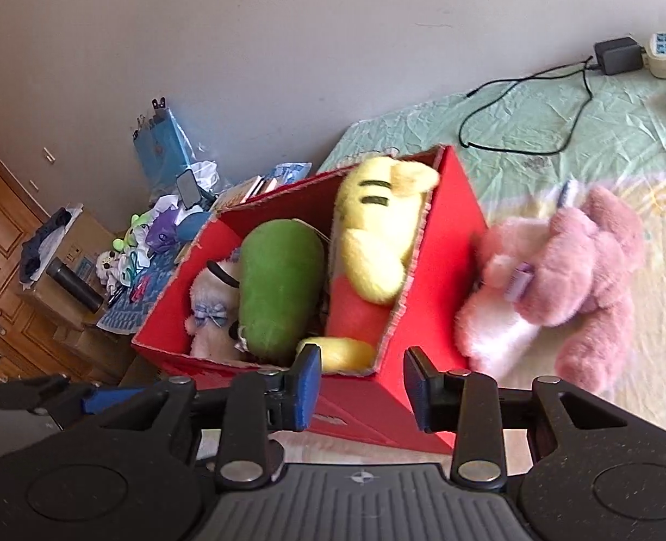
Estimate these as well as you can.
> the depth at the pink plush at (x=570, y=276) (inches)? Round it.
7
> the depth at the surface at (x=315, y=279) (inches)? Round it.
14
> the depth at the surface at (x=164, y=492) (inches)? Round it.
2
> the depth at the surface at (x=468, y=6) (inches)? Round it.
20
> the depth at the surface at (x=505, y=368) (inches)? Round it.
10
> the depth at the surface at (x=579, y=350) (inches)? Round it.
8
